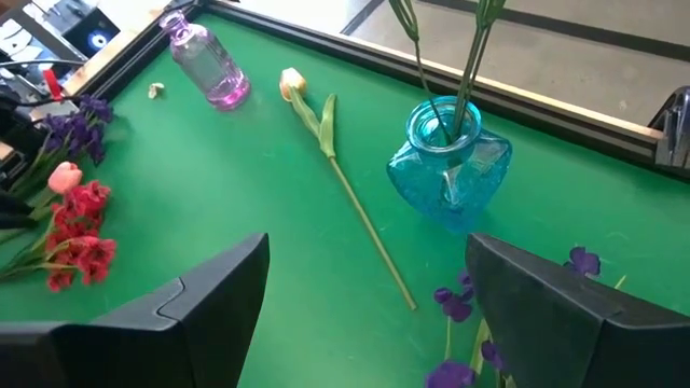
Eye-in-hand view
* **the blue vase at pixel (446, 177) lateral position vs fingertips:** Right by 6 centimetres.
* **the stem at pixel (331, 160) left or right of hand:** Left.
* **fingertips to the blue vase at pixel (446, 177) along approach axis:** 12 centimetres.
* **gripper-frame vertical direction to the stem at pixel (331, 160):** Down.
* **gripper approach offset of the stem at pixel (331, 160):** 28 centimetres.
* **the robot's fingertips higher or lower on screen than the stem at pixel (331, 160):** Lower.
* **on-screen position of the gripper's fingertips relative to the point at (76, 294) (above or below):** Above.
